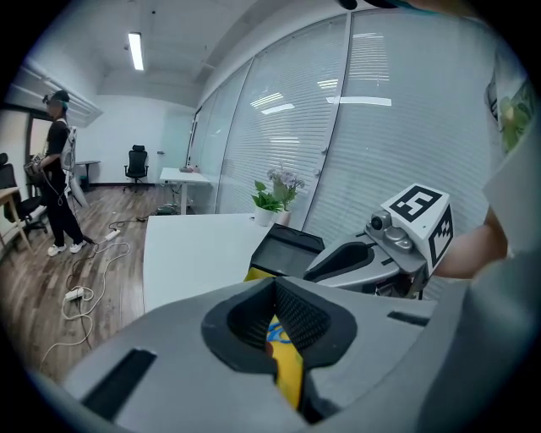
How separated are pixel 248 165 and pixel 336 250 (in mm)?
920

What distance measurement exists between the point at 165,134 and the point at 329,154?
167.59 inches

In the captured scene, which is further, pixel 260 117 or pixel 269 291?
pixel 260 117

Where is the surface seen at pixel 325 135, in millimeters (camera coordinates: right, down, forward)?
(241, -363, 502)

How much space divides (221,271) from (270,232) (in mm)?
193

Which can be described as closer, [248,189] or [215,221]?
[215,221]

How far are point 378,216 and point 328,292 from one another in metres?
0.129

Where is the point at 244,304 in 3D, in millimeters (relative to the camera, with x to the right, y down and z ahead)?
(-16, 53, 66)

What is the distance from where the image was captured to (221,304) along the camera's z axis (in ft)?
0.201

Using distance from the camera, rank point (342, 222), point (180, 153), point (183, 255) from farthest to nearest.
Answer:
point (180, 153) > point (342, 222) > point (183, 255)

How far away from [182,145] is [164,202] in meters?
1.873

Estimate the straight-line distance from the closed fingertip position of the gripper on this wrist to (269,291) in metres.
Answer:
0.021

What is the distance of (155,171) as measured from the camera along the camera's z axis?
2785 millimetres

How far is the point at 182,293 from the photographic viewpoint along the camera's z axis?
0.212 m

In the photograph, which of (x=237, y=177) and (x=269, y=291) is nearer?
(x=269, y=291)

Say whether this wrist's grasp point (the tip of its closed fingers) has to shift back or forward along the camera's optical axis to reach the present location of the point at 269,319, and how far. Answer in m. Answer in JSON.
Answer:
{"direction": "back", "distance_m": 0.021}

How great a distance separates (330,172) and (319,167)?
6.0cm

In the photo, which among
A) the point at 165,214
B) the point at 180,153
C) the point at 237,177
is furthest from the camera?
the point at 180,153

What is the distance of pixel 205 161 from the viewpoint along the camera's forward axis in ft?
5.650

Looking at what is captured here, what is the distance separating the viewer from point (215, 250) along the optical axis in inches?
15.02

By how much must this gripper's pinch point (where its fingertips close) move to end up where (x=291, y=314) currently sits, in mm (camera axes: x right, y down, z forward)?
(6, 16, -34)

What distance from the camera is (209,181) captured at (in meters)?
1.533

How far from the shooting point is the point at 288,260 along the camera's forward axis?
33.4 centimetres

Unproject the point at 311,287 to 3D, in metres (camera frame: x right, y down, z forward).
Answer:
(0.029, 0.053, 0.084)

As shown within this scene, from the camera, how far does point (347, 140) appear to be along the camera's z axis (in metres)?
0.448

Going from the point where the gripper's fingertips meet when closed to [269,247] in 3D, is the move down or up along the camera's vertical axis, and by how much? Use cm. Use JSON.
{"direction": "down", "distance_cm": 4.1}

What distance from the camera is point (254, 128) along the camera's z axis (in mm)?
878
